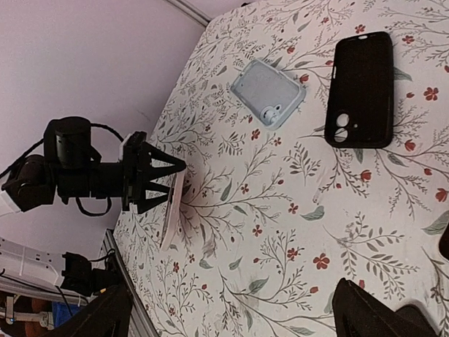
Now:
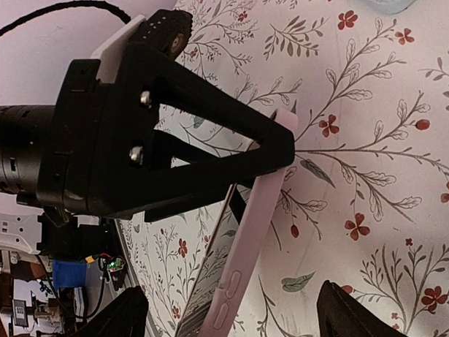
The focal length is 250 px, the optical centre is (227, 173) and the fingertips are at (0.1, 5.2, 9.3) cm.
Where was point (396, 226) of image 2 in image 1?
[272, 226]
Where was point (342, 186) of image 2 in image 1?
[250, 214]
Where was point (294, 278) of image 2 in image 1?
[234, 262]
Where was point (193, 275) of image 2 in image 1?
[183, 281]
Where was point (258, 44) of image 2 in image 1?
[215, 147]
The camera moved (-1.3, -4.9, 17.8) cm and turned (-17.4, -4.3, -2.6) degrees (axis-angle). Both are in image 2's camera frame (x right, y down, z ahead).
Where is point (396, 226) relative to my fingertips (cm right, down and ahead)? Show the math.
Same point in image 1: (272, 226)
Lens distortion: too large to triangulate
Estimated depth ~ 10.4 cm
Right of the camera ~ 8.5 cm
Down from the camera ~ 2.7 cm
Offset = (right, down, depth) - fingertips = (8.5, 2.7, 10.4) - (0.1, 5.2, 9.3) = (8.4, -2.5, 1.1) cm
Between the fingers? no
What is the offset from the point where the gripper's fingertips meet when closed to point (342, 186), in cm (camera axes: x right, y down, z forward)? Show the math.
Same point in image 1: (250, 214)
Lens distortion: too large to triangulate
Estimated depth ~ 13.1 cm
Right of the camera ~ 6.5 cm
Down from the camera ~ 0.7 cm
Offset = (right, down, depth) - fingertips = (6.5, 0.7, 13.1) - (0.1, 5.2, 9.3) = (6.4, -4.5, 3.8) cm
Between the fingers? no
